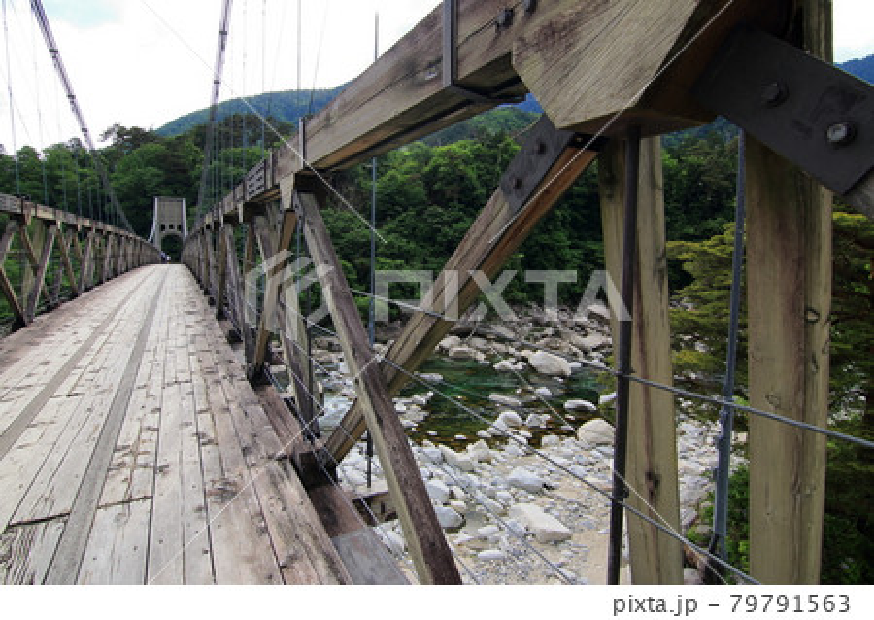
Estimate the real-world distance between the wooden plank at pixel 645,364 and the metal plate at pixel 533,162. 651 millimetres
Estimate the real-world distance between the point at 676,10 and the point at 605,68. 190 millimetres
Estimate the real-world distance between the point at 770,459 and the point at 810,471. 91 millimetres
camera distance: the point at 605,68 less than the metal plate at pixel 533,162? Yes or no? yes
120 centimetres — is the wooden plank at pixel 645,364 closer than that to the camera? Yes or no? no
